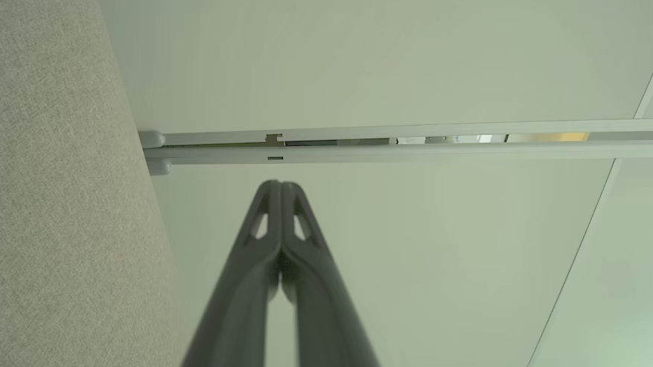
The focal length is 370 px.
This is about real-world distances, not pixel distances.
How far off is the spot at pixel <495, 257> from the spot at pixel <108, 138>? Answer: 938 mm
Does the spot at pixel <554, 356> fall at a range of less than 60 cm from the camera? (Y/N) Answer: N
